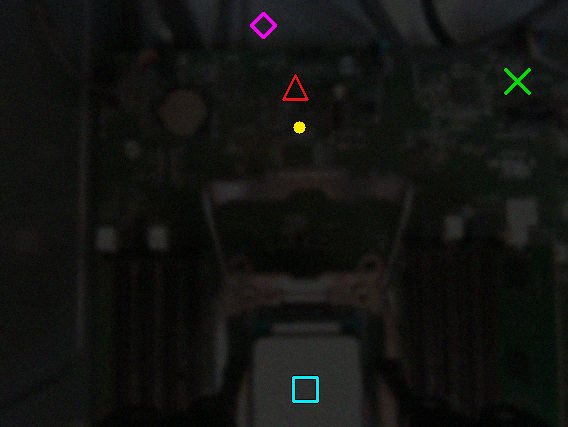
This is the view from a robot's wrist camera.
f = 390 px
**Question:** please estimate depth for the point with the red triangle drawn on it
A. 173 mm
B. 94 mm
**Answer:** A

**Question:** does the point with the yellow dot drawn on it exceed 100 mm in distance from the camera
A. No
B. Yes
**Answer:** B

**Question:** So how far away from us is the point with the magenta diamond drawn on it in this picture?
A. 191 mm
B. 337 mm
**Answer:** A

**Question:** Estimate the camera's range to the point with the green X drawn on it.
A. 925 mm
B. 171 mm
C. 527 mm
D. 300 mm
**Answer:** B

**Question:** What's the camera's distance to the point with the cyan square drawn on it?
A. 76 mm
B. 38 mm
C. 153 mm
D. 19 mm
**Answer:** C

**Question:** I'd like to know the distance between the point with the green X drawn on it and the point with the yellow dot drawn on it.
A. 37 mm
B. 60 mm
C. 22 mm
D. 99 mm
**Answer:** D

